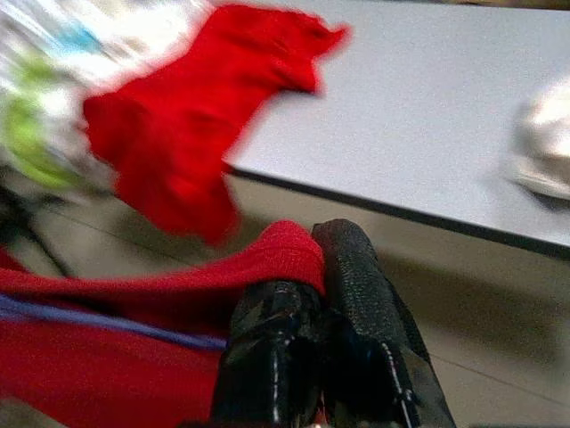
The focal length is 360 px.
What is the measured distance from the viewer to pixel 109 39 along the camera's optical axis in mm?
569

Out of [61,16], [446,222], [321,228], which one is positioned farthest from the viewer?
[61,16]

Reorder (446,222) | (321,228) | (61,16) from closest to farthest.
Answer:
(321,228), (446,222), (61,16)

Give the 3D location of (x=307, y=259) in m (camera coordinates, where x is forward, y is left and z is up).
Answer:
(0.071, -0.004, -0.010)

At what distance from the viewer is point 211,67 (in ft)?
1.697

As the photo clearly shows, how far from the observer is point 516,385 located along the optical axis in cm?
89.1

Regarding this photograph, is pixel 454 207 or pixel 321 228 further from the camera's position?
pixel 454 207

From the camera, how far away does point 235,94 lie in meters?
0.489

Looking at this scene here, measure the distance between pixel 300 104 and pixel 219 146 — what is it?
159mm

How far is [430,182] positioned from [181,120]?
0.981 feet

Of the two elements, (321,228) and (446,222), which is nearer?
(321,228)

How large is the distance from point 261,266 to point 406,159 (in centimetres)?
38.8

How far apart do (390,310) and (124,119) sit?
45.4 cm

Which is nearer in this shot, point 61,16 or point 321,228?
point 321,228

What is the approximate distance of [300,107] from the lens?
1.689ft

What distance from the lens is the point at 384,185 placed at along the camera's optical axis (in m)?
0.390

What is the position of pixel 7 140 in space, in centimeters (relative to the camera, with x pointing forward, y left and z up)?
(49.1, 38.2, 9.5)

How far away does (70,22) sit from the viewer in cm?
58.3

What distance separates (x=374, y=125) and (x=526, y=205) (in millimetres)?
202

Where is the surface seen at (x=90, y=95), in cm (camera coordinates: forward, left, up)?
(46.0, 25.1, 14.6)

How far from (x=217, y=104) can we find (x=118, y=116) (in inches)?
4.86

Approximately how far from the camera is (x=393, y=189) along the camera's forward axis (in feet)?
1.263

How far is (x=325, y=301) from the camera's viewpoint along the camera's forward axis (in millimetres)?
66
